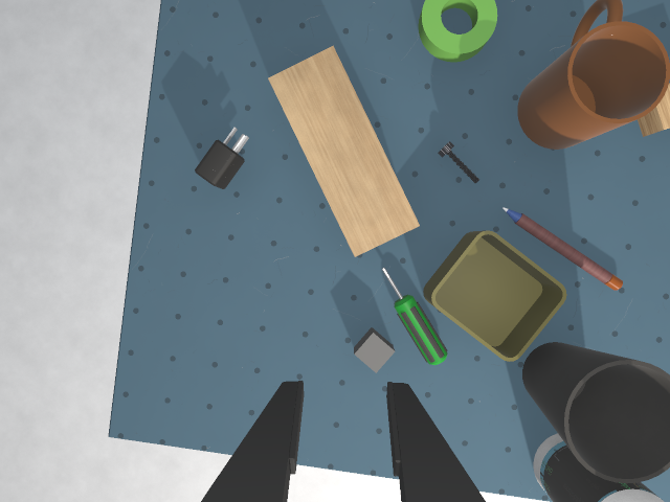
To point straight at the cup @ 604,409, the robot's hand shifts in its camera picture down.
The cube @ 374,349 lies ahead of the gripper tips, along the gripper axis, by 19.7 cm.
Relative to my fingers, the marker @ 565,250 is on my right.
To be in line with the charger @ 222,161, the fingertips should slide 10.6 cm left.
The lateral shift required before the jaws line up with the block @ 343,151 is 0.3 cm left.
